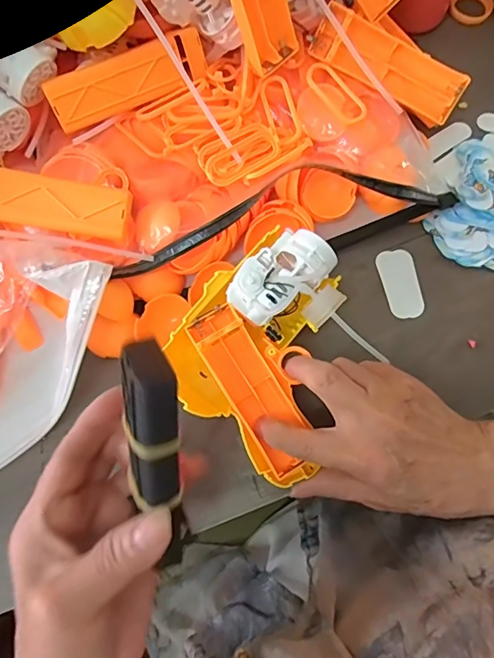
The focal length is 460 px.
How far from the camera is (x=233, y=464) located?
317 millimetres

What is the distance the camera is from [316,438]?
26.0cm

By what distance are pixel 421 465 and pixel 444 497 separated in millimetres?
23

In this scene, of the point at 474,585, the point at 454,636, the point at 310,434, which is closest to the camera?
the point at 454,636

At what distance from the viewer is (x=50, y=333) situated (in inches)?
13.06

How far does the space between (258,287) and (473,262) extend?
0.161 metres

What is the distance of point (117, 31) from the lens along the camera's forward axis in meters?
0.289

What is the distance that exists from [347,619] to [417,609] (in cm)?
4.2

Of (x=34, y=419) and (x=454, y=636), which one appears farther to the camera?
(x=34, y=419)

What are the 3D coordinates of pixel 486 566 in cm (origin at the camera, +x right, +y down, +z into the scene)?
(11.4, 11.3, 21.9)

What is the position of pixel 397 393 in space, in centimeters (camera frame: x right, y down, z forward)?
(8.5, 3.7, 26.1)

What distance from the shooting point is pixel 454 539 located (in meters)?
0.255

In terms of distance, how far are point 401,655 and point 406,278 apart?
0.229 meters

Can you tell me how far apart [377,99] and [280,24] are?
8.4cm

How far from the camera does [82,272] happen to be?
0.901 feet

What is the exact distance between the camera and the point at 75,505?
0.218 meters

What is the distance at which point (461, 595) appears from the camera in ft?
0.674

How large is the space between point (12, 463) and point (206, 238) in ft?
0.637

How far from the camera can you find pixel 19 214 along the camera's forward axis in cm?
28.7

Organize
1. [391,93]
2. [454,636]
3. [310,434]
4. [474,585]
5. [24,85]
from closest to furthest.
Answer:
[454,636]
[474,585]
[310,434]
[24,85]
[391,93]

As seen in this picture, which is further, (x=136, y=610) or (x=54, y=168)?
(x=54, y=168)

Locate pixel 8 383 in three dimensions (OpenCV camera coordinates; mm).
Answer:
(-168, 38, 325)

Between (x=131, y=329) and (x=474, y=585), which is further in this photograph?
(x=131, y=329)
